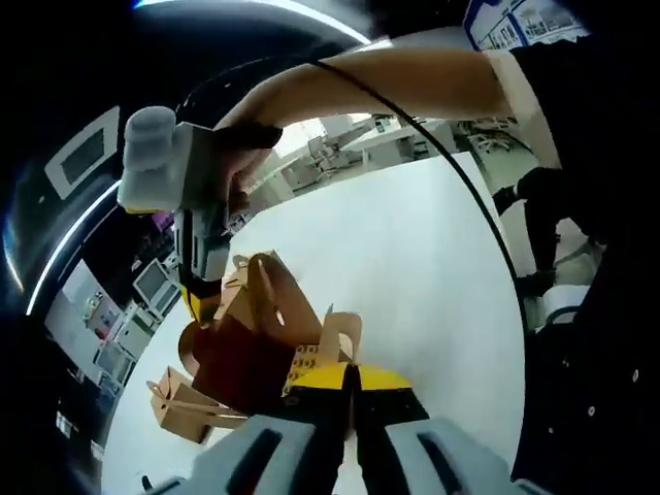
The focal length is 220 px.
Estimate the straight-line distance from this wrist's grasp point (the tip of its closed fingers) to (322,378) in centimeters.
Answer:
3.3

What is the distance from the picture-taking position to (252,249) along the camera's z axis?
0.76 m

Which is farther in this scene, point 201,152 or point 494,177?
point 494,177

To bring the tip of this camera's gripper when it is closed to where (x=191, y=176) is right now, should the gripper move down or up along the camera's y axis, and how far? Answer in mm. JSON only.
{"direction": "up", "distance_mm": 110}

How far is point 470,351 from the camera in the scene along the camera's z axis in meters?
0.19

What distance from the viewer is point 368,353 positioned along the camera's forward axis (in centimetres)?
25.2

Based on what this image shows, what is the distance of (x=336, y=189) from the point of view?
845 mm

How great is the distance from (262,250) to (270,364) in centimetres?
55.1

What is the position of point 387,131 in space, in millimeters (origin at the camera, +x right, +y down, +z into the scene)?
(419, -1336, 1871)

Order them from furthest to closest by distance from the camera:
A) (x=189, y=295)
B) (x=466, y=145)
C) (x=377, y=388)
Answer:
(x=466, y=145)
(x=189, y=295)
(x=377, y=388)

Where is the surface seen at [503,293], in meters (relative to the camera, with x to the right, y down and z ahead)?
(0.198, 0.036, 0.219)

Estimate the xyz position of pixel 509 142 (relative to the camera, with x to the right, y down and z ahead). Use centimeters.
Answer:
(254.8, -188.2, 224.8)

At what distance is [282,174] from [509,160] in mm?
4004

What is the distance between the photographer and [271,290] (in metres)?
0.20

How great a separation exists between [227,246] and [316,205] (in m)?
0.67

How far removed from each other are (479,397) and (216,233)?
27.4 cm

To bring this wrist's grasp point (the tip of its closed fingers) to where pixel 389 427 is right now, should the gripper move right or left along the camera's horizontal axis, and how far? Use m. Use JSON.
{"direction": "right", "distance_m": 0.017}

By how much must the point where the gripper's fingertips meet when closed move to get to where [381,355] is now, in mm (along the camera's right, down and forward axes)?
(45, 59, 118)

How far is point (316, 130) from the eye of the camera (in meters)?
4.17

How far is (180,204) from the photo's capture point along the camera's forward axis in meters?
0.11

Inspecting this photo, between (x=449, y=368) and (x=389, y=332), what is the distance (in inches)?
3.62

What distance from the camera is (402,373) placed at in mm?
212

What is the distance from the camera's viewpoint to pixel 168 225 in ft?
7.42

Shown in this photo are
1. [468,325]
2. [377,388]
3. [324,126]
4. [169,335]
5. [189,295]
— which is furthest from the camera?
[324,126]

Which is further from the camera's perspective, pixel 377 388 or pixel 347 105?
pixel 347 105

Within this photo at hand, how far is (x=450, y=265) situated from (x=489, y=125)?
11.495ft

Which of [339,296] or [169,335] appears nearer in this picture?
[339,296]
